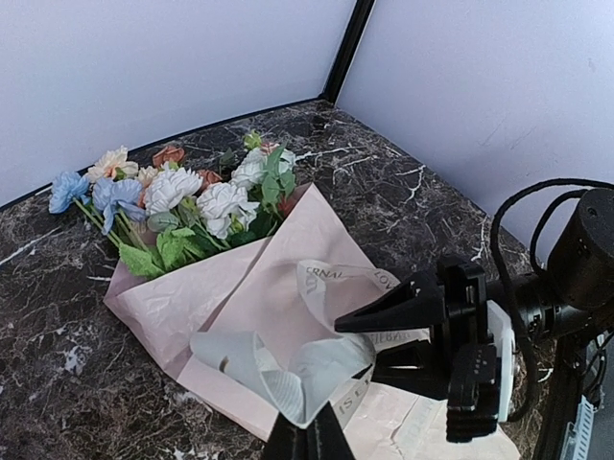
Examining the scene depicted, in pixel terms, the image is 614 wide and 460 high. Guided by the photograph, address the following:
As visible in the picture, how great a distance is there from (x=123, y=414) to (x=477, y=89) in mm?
796

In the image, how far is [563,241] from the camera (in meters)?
0.166

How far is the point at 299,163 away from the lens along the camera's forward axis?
54.4cm

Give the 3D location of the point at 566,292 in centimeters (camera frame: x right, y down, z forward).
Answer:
(17.6, 4.0, 16.4)

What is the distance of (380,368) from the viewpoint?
214 mm

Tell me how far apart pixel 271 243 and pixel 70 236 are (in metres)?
0.243

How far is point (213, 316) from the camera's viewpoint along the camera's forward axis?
0.267 meters

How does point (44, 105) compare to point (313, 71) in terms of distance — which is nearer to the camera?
point (44, 105)

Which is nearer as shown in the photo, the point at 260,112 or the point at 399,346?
the point at 399,346

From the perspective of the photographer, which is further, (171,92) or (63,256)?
(171,92)

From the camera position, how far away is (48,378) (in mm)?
220

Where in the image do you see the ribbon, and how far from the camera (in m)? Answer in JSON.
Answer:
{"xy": [331, 279], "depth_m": 0.328}

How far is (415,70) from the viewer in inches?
26.21

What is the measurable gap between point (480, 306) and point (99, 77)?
49.3 centimetres

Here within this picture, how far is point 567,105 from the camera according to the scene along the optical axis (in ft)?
1.543

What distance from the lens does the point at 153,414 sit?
23.6cm

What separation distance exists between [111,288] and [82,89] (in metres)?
0.271

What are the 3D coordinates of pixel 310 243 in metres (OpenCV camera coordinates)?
(0.013, 0.013, 0.352)
